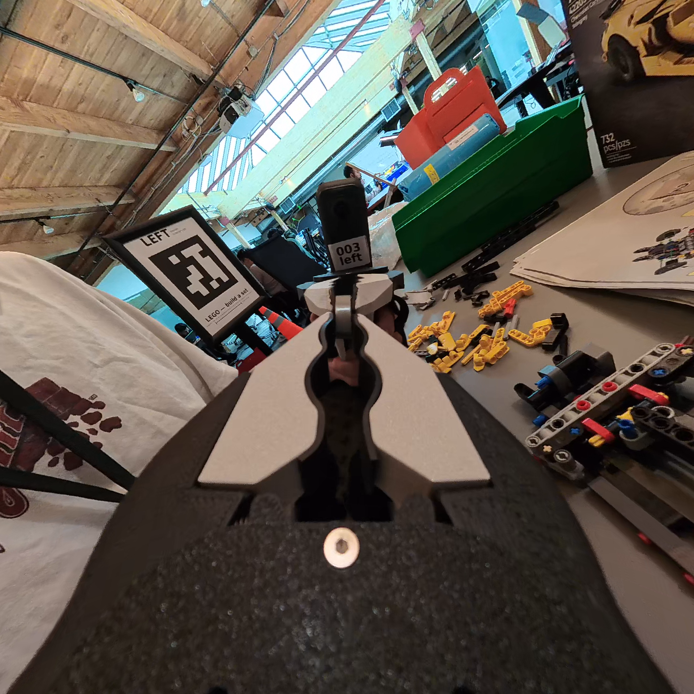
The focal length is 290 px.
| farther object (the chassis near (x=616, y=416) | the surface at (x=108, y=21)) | surface at (x=108, y=21) |
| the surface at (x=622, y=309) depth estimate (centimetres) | 22 |
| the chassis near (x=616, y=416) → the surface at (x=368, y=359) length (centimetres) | 14 |
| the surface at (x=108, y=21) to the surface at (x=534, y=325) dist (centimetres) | 416 |
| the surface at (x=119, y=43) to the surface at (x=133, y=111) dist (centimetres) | 87 |
